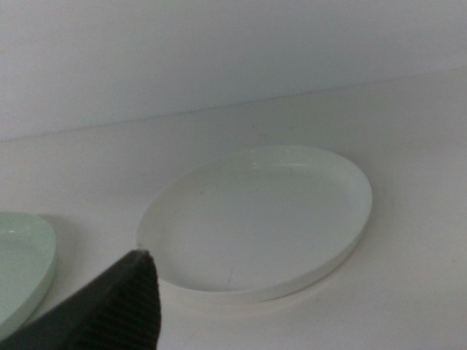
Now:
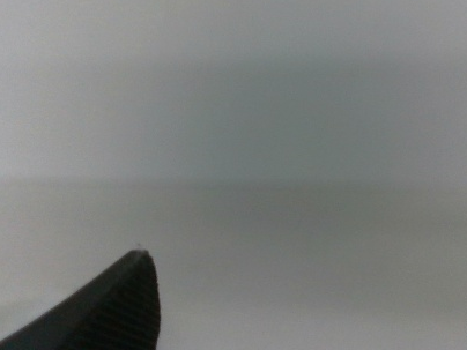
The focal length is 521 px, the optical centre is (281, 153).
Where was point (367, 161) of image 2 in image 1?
[309, 67]
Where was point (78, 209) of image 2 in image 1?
[4, 162]
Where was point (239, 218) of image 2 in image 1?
[180, 139]
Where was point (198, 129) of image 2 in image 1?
[126, 57]
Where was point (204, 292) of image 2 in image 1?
[140, 196]
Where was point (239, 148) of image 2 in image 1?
[174, 73]
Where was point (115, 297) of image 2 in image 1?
on the gripper
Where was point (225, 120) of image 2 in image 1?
[154, 41]
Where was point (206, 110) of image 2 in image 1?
[131, 31]
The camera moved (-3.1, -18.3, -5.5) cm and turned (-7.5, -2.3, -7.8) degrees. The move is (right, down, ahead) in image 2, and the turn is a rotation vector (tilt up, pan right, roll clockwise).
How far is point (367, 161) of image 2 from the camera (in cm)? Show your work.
In image 1: (309, 67)
Lens distortion: small
Corrected for the turn = (309, 67) rotated by (7.5, 2.3, 7.8) degrees = (348, 1)
Parallax in y = 1 - 161 = -160 px
Pixels from centre = 1 - 153 = -152 px
Depth = (focal length × move down - pixels from centre × move ahead) / parallax = (521 × (-18.3) - (-152) × (-5.5)) / (-160) = (-9534.3 - 836) / (-160) = -10370.3 / (-160) = 64.8 cm
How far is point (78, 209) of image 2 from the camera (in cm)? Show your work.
In image 1: (4, 162)
Lens distortion: small
Corrected for the turn = (4, 162) rotated by (7.5, 2.3, 7.8) degrees = (33, 58)
Parallax in y = 58 - 209 = -151 px
Pixels from centre = 58 - 153 = -95 px
Depth = (focal length × move down - pixels from centre × move ahead) / parallax = (521 × (-18.3) - (-95) × (-5.5)) / (-151) = (-9534.3 - 522.5) / (-151) = -10056.8 / (-151) = 66.6 cm
